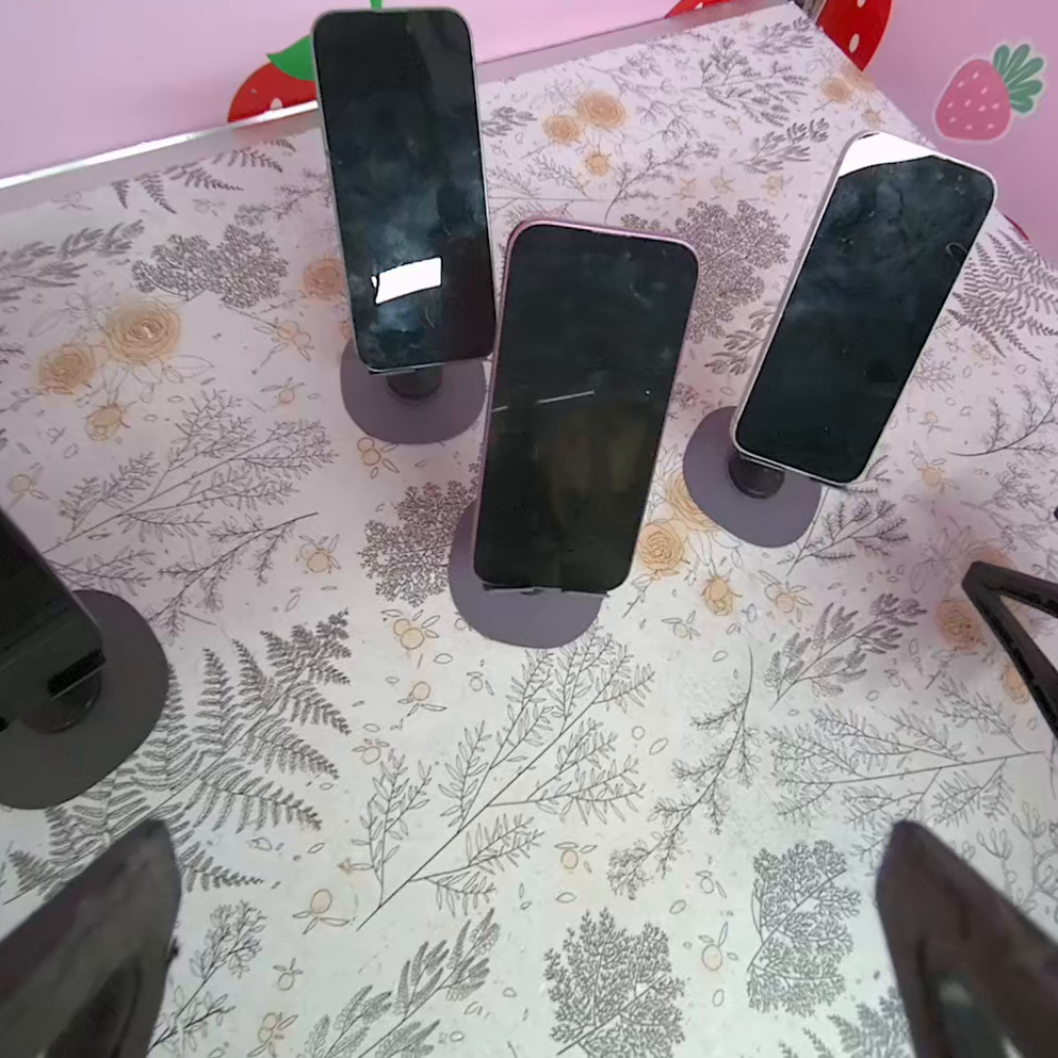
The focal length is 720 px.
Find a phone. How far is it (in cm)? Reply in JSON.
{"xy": [601, 288], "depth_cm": 26.1}
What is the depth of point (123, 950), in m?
0.080
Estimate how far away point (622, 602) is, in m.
0.380
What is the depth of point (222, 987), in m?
0.282
